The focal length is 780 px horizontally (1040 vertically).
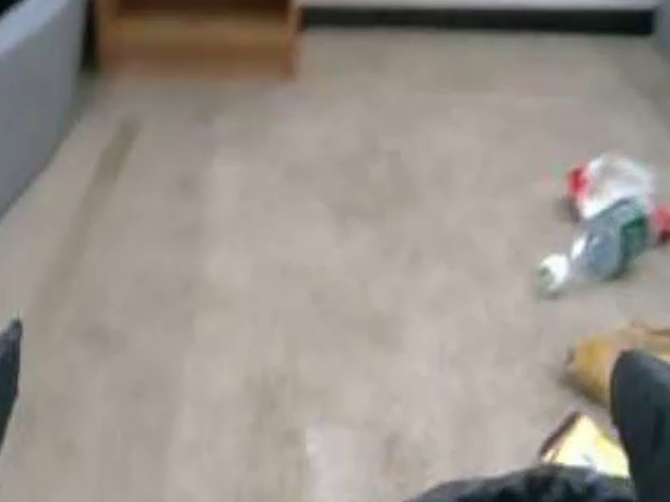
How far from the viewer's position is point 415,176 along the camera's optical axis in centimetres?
125.3

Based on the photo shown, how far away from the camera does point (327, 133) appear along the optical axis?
1.38 m

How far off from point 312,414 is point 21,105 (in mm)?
598

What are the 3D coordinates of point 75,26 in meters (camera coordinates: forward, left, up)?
(1.325, 0.446, 0.288)

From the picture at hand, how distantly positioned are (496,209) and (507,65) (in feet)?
2.00

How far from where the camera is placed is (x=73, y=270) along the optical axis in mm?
980

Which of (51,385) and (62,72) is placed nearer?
(51,385)

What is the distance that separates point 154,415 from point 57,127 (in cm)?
61.6

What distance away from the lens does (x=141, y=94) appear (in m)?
1.51

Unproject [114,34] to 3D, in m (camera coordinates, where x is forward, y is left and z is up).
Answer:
(1.562, 0.444, 0.325)

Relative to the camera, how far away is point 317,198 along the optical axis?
1.18 metres

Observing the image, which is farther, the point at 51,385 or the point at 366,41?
the point at 366,41

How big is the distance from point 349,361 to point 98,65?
3.173ft

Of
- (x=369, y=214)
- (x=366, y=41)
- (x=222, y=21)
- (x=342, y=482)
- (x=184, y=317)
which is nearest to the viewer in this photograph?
(x=342, y=482)

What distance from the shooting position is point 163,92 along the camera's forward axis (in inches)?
59.56

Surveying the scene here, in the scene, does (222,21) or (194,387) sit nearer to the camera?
(194,387)

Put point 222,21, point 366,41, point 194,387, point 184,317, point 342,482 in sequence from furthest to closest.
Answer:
point 366,41
point 222,21
point 184,317
point 194,387
point 342,482

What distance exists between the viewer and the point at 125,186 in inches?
46.31

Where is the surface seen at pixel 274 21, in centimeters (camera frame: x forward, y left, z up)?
(160.9, 12.6, 34.4)

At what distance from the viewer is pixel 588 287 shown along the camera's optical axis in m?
1.01

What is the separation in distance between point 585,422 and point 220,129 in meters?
0.82

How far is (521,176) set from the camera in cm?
126.9

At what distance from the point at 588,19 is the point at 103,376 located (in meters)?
1.46
